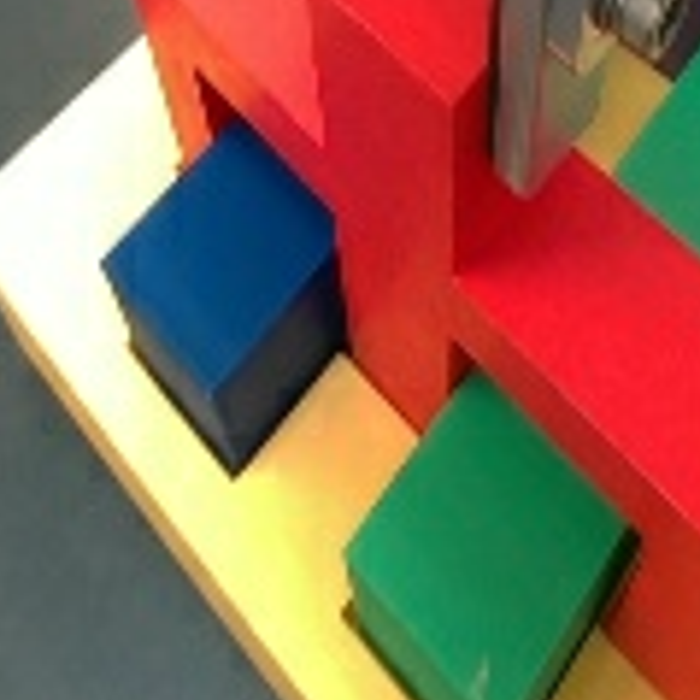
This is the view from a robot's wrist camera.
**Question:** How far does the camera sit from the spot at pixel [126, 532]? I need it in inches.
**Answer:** 10.3in.

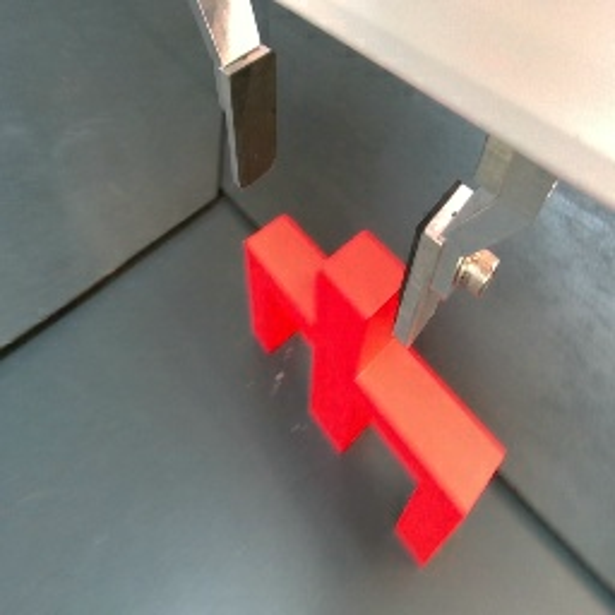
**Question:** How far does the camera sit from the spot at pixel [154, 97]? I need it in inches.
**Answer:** 12.2in.

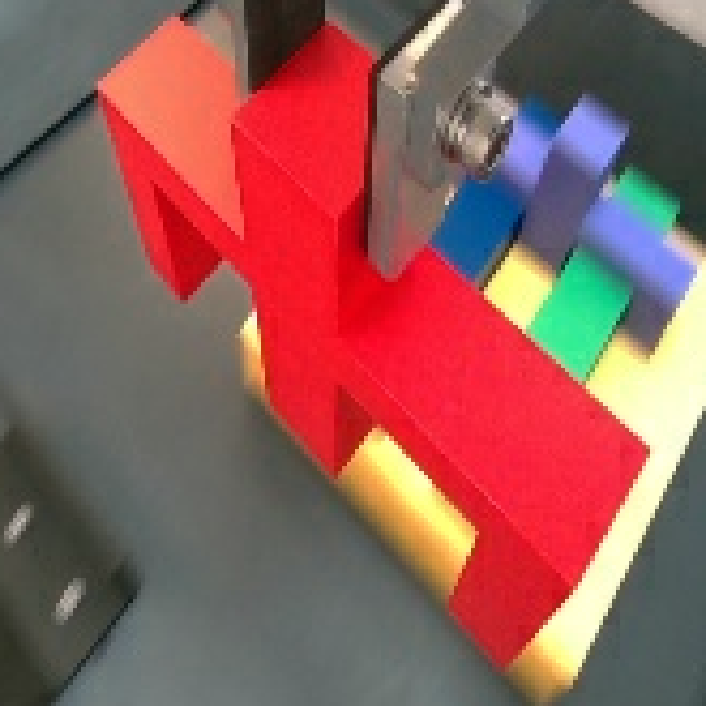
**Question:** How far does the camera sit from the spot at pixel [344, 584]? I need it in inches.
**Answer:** 15.9in.

